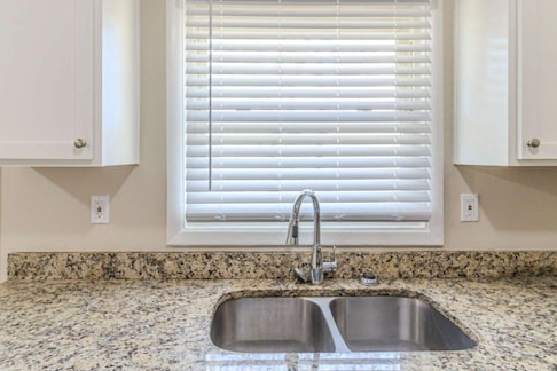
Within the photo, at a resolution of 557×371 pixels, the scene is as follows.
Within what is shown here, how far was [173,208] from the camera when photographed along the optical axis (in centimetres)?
170

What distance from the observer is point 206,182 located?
1.71 meters

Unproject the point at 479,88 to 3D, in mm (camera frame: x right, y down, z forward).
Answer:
(759, -367, 1554)

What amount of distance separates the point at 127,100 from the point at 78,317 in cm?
80

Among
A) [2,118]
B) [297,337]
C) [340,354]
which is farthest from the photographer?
[297,337]

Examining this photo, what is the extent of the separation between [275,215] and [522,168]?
1.07 metres

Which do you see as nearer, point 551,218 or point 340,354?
point 340,354

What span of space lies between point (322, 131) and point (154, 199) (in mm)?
763

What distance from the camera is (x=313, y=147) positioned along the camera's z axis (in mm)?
1722

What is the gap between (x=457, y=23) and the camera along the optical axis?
5.60 feet

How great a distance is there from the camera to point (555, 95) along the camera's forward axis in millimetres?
1384

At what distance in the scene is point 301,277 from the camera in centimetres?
162

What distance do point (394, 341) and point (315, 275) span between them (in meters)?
0.38

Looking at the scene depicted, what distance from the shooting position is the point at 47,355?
100cm

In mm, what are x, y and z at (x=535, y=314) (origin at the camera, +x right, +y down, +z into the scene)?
(793, 396, 1299)

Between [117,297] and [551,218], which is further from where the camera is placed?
[551,218]

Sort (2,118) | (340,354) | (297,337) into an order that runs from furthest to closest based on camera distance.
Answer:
(297,337) > (2,118) > (340,354)

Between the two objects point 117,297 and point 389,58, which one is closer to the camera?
point 117,297

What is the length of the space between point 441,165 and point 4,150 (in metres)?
1.64

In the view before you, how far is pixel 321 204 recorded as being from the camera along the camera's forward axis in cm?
174

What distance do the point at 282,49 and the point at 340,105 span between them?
0.34 m

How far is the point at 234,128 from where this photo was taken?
1699 millimetres

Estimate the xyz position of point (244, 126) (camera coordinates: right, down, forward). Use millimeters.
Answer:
(-142, -248, 1700)
